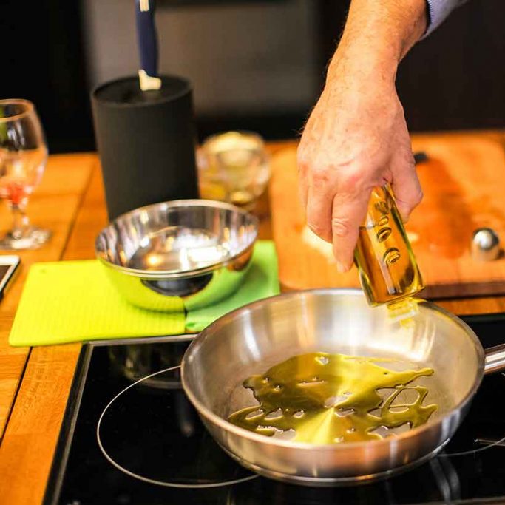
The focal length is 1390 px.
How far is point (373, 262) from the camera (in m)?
1.280
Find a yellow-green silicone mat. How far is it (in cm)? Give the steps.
Location: (81, 308)
Endpoints: (19, 302), (184, 320)
Size in the image = √((184 - 19)² + (320 - 302)²) = 166 px
True size ≈ 17.3 cm
Distance = focal length × true size / size in the image = 1390 × 17.3 / 166 = 144.9 cm
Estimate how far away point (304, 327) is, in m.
1.348
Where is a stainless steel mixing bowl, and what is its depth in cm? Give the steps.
Location: (179, 253)
Endpoints: (101, 262), (254, 242)
Size in the image = √((254 - 101)² + (262 - 242)²) = 154 px
True size ≈ 16.7 cm
Distance = focal length × true size / size in the image = 1390 × 16.7 / 154 = 150.7 cm
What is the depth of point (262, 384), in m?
1.289
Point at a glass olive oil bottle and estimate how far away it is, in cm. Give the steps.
Location: (385, 253)
Endpoints: (378, 188), (391, 302)
Size in the image = √((391 - 378)² + (302 - 188)²) = 115 px
True size ≈ 10.5 cm
Distance = focal length × true size / size in the image = 1390 × 10.5 / 115 = 126.9 cm
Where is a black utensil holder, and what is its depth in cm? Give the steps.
Location: (145, 143)
Endpoints: (135, 77), (148, 204)
Size in the image = √((148 - 135)² + (204 - 77)²) = 128 px
True size ≈ 14.1 cm
Distance = focal length × true size / size in the image = 1390 × 14.1 / 128 = 153.1 cm
